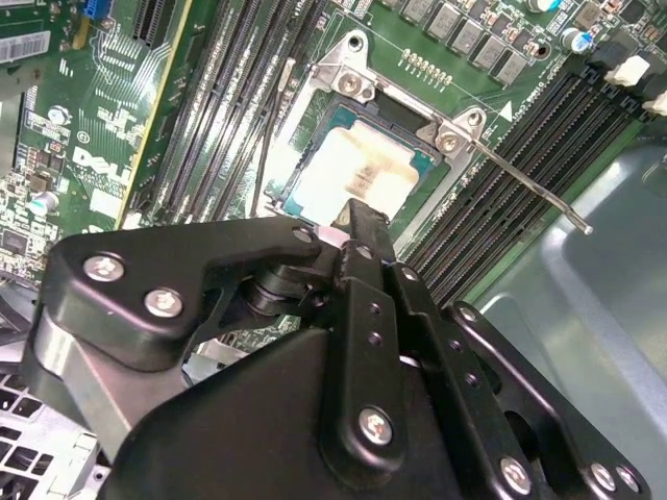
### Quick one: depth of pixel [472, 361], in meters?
0.092 meters.

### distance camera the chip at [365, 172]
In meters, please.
0.172 meters.

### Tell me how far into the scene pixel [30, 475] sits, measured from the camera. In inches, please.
8.5 inches.

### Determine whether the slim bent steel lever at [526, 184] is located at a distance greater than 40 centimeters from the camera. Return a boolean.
False

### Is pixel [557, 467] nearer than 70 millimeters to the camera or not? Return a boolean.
False

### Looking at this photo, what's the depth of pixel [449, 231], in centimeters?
19.5 centimeters.

